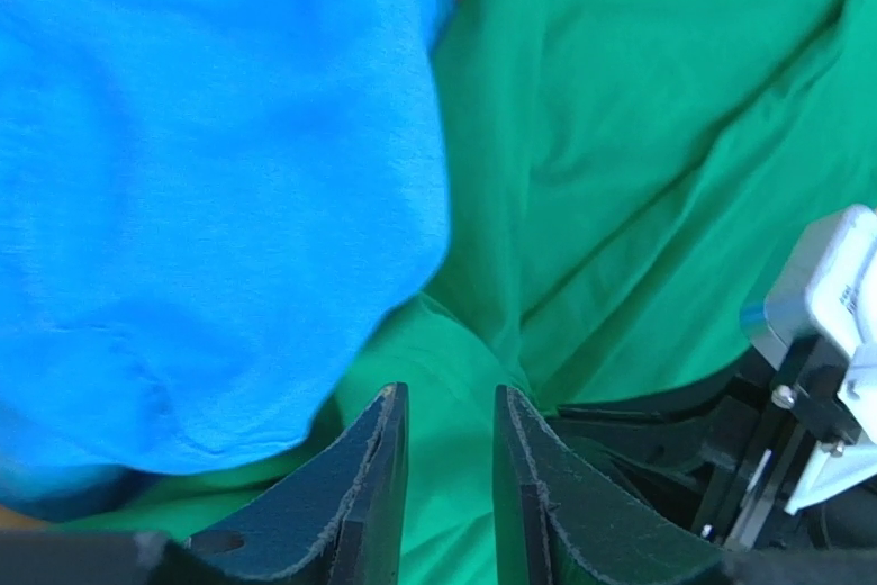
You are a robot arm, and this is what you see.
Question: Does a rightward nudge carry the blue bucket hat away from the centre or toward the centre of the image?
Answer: Toward the centre.

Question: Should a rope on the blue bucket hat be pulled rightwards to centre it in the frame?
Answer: Yes.

